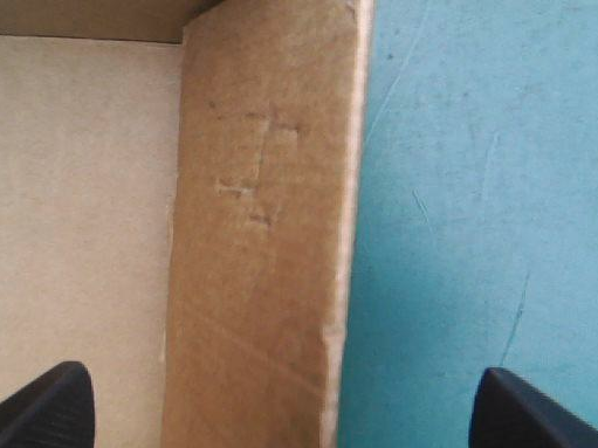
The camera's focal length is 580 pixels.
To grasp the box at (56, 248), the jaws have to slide left.
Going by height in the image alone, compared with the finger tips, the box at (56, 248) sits higher.
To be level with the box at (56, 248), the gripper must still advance 115 millimeters.
